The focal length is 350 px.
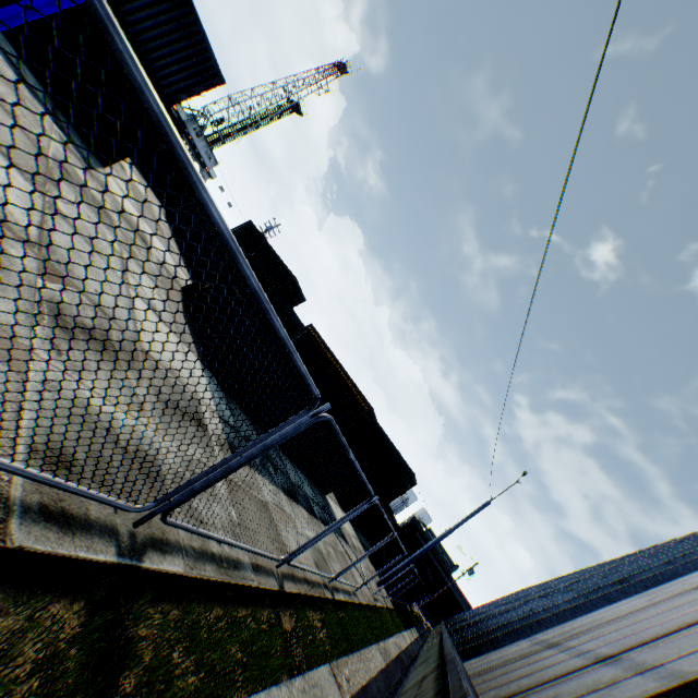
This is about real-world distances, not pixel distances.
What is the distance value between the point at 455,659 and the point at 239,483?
17.7ft

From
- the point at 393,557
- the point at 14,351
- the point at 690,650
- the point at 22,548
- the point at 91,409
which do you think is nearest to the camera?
the point at 690,650

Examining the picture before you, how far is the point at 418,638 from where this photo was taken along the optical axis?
17453 mm

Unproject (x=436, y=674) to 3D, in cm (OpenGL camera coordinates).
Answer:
(117, -433, -464)

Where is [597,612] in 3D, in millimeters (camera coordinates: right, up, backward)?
(2955, -3137, -4156)

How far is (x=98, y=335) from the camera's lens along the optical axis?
489 centimetres

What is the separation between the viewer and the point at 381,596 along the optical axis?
17812 millimetres

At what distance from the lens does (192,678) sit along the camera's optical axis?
327cm

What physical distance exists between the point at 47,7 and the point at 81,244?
11.7 feet

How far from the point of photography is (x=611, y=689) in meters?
1.71

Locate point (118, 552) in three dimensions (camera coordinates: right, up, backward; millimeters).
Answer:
(-1996, -1760, -3020)

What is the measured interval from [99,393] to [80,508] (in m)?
1.62

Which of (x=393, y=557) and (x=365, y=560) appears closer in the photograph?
(x=365, y=560)

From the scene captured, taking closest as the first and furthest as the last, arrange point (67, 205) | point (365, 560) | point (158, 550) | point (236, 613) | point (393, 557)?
point (158, 550)
point (236, 613)
point (67, 205)
point (365, 560)
point (393, 557)

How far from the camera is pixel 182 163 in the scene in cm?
169

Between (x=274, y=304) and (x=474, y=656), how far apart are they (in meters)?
9.79

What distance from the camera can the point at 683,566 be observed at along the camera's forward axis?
14.9ft

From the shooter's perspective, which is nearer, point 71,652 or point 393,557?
point 71,652

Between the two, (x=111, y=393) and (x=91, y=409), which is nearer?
(x=91, y=409)

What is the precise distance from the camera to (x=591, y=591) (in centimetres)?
567

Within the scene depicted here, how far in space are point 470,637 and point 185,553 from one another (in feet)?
15.7

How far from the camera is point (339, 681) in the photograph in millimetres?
4676

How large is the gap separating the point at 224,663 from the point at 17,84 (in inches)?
184
